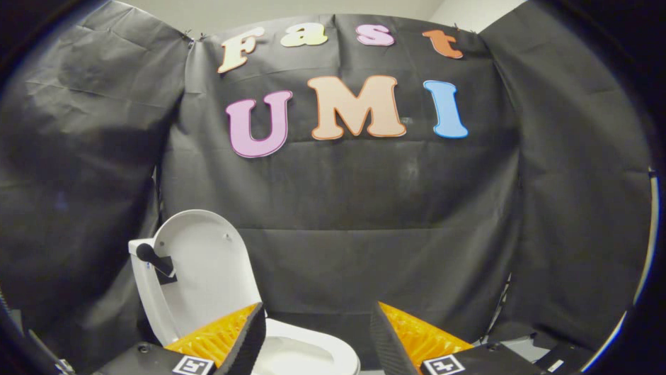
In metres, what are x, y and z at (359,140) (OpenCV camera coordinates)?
(0.097, -0.196, 0.825)

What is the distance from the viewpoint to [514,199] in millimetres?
768

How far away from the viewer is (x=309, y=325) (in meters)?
0.791

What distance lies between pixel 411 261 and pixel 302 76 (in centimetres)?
92.7

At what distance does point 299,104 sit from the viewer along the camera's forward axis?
0.843 meters

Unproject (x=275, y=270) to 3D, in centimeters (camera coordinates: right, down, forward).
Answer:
(-22.7, 37.1, 84.0)

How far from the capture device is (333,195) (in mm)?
846

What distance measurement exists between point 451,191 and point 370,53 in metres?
0.730

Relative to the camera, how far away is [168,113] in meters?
0.853

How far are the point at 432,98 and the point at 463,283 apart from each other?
0.848 m

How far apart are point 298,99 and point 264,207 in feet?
1.656

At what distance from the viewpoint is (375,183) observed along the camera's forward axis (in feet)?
2.699

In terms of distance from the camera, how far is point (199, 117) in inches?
36.65

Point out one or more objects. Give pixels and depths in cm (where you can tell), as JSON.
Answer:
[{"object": "tank", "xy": [150, 286]}, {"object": "toilet lid", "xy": [209, 272], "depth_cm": 54.6}]

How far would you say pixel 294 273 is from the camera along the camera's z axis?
83.1cm
